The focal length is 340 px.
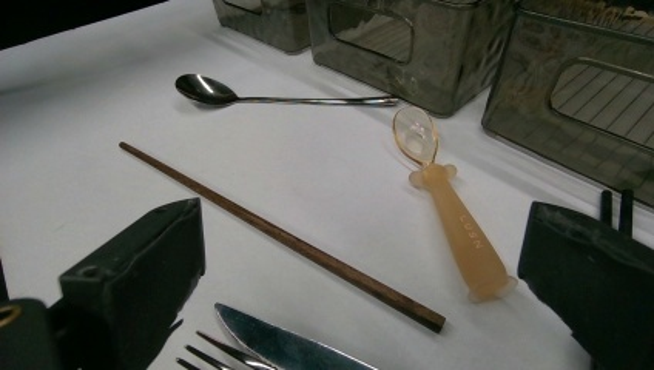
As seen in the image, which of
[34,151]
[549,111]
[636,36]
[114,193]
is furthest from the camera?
[34,151]

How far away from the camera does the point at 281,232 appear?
0.182m

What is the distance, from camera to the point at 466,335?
0.138 metres

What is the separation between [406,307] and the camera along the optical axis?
0.146m

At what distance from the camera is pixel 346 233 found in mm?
179

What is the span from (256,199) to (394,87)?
0.136 metres

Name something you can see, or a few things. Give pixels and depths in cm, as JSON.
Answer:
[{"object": "translucent orange spoon", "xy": [451, 208], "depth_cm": 16.8}, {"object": "knife", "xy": [293, 343], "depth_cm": 13.7}]

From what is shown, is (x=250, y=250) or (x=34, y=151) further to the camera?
(x=34, y=151)

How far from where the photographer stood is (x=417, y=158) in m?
0.209

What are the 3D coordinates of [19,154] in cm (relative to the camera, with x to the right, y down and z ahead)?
(-24.3, -2.4, 26.3)

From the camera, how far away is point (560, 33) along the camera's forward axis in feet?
0.526

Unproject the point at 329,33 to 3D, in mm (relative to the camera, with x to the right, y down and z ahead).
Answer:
(2, -125, 276)

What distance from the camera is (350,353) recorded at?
5.40 inches

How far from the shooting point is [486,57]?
0.753 feet

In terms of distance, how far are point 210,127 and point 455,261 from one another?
7.93 inches

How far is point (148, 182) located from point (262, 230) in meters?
0.096

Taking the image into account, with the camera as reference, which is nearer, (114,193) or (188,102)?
(114,193)

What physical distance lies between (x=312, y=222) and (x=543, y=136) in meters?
0.142
